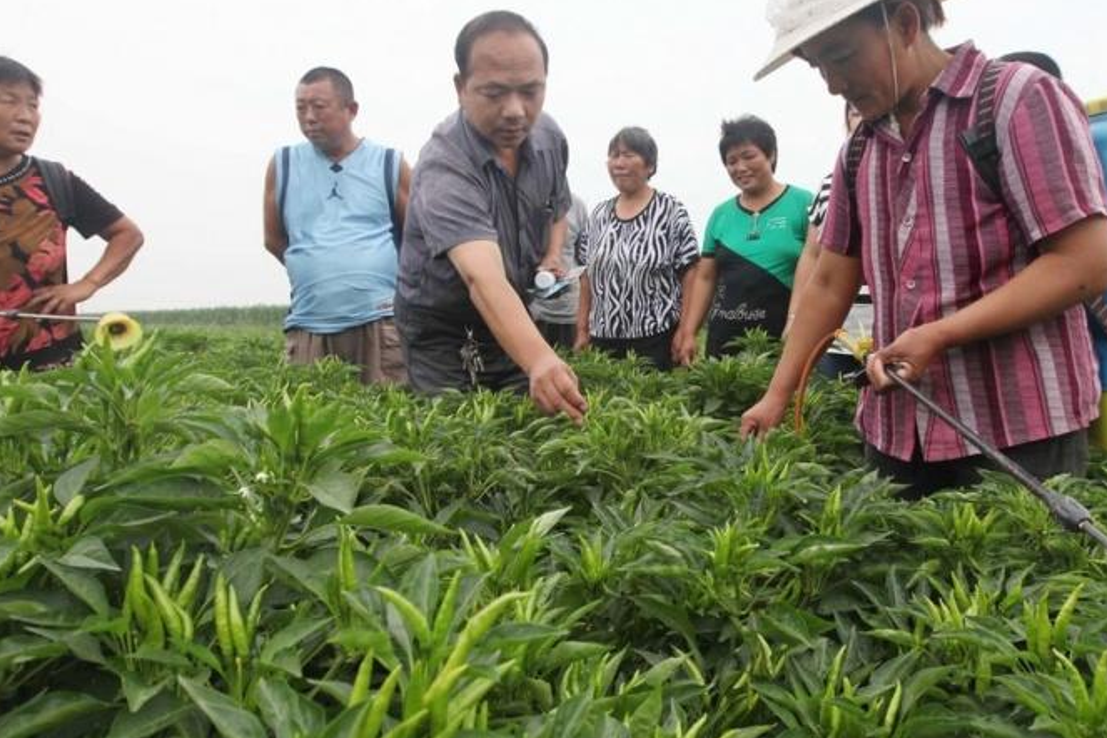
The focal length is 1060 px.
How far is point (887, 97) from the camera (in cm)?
176.6
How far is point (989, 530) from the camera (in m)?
1.364
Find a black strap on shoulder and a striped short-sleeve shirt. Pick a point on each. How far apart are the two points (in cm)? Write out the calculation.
Black strap on shoulder: pixel (1097, 309), depth ≈ 177.7 cm
Striped short-sleeve shirt: pixel (974, 257), depth ≈ 170.1 cm
Difference across the image ≈ 24.3 cm
Depth difference = 177.7 − 170.1 = 7.6 cm
Distance = √(difference across the image² + depth difference²) = √(24.3² + 7.6²) = 25.5 cm
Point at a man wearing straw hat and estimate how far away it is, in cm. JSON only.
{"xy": [942, 221], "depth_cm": 171.5}
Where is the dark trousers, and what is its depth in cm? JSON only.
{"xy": [977, 465], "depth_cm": 178.0}
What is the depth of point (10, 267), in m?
2.751
